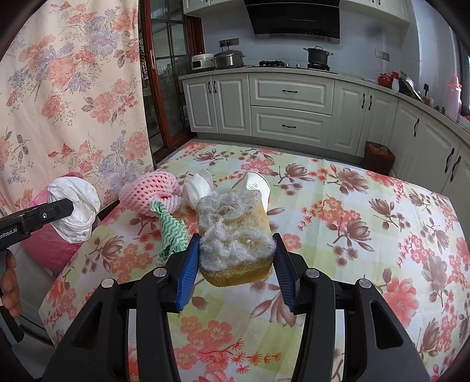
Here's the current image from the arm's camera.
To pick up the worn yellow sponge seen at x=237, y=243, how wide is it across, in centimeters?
4.4
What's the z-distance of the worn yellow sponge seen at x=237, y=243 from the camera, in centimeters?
10.6
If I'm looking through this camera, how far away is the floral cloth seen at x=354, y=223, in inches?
9.5
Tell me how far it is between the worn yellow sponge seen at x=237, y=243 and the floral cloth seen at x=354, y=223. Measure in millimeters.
233
